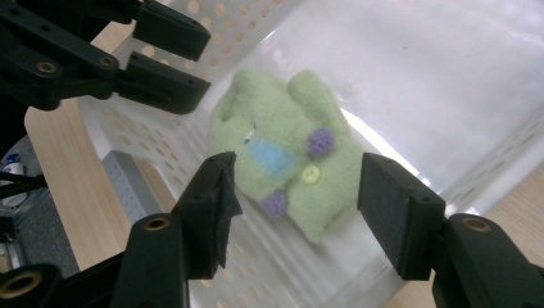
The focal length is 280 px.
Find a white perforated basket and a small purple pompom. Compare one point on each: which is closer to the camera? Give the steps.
White perforated basket: pixel (427, 64), depth ≈ 19.6 cm
Small purple pompom: pixel (322, 137), depth ≈ 15.8 cm
Depths: 15.8 < 19.6
Closer: small purple pompom
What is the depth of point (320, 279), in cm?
17.9
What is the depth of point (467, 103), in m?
0.18
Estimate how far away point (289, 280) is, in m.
0.18
